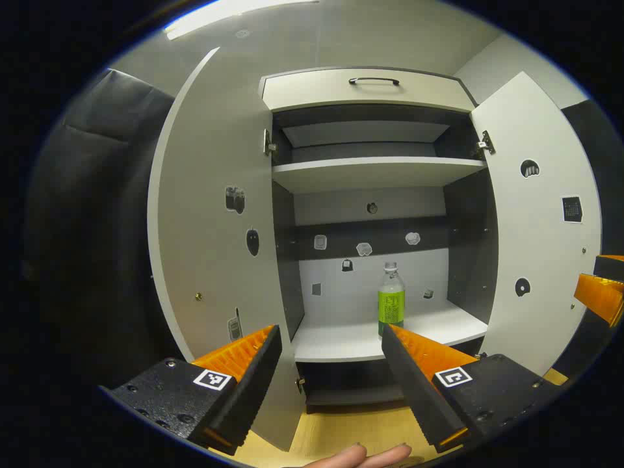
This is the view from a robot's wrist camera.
Distance of the green label at (391, 299) from the lens?
A: 808 mm B: 380 mm C: 179 mm D: 1719 mm
B
Between the surface at (237, 143) and the handle at (373, 81), which is at greater depth?
A: the surface at (237, 143) B: the handle at (373, 81)
B
I'm checking: the surface at (415, 345) further than 50 mm from the camera?
A: Yes B: No
A
How far is the surface at (307, 181) from me, looking through this camera?
A: 475 mm B: 824 mm
A
Tell me the distance between the surface at (343, 270) and the surface at (199, 272).
A: 736 mm B: 489 mm
B
Find out if the surface at (274, 256) is farther than 300 mm from the camera
A: Yes B: No
A
